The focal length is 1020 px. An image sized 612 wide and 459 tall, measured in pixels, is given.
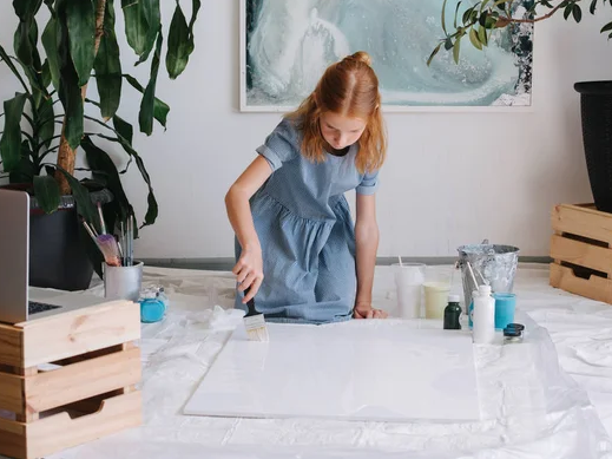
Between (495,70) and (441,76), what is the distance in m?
0.20

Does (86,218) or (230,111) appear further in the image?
(230,111)

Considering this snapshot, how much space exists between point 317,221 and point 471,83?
1.15 metres

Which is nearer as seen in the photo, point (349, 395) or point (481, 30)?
point (349, 395)

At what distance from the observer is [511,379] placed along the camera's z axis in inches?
84.8

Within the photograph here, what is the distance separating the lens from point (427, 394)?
203 centimetres

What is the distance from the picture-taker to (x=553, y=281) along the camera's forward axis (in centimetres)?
338

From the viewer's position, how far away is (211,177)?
12.0 feet

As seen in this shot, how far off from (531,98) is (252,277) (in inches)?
68.4

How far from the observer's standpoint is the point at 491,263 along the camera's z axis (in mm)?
2743

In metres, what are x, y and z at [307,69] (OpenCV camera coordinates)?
(0.00, -0.57, 3.59)

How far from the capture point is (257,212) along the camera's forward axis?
2.77 m

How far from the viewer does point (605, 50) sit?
146 inches

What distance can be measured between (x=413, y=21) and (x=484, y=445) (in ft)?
6.94

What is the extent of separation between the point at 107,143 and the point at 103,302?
1.83m

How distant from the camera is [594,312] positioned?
9.82ft

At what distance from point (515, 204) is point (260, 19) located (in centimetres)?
115

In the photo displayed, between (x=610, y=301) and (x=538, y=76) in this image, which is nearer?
(x=610, y=301)

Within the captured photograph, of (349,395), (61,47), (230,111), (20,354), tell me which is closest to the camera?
(20,354)

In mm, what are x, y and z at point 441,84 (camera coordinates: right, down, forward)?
(484, -518, 3639)

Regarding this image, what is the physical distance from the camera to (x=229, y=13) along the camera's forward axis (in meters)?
3.58

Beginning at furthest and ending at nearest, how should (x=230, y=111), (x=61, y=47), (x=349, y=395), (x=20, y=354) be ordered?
(x=230, y=111)
(x=61, y=47)
(x=349, y=395)
(x=20, y=354)

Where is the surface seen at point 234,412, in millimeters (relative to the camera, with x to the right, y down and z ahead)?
(-137, 349, 1941)
